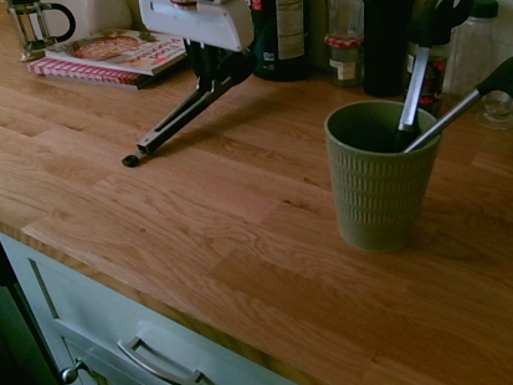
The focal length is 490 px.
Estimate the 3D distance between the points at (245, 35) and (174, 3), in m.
0.12
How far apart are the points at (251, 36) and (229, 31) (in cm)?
3.7
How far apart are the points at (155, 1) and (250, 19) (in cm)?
16.1
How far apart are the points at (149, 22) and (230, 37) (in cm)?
16.4
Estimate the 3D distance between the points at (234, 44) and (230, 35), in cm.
1.4
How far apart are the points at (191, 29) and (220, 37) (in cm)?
5.5
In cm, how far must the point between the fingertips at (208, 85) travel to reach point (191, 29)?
11.5
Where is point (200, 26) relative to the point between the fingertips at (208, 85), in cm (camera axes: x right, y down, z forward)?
1.2, -7.5, -9.9
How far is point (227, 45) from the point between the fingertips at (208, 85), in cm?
12.5
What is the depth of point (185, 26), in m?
0.76
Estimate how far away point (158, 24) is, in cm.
78.7
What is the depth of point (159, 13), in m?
0.77
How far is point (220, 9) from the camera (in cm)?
69.6
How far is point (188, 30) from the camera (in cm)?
76.3
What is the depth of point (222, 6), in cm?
69.2
